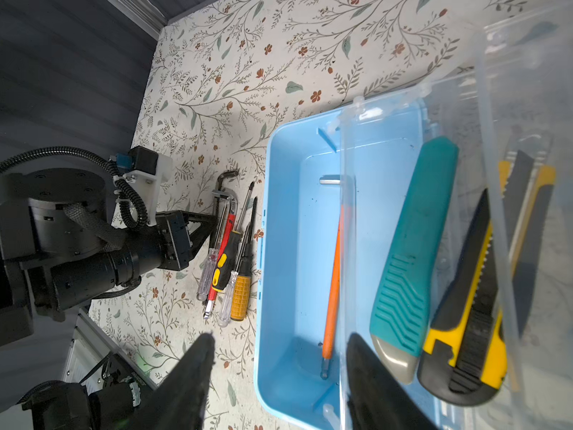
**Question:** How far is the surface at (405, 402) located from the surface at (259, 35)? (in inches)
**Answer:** 19.5 inches

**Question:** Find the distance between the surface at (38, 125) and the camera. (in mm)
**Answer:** 487 millimetres

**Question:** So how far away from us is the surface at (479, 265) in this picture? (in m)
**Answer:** 0.149 metres

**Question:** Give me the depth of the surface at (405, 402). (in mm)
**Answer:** 63 millimetres

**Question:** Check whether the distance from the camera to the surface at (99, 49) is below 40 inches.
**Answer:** Yes

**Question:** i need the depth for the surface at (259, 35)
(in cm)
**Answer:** 41.6 centimetres

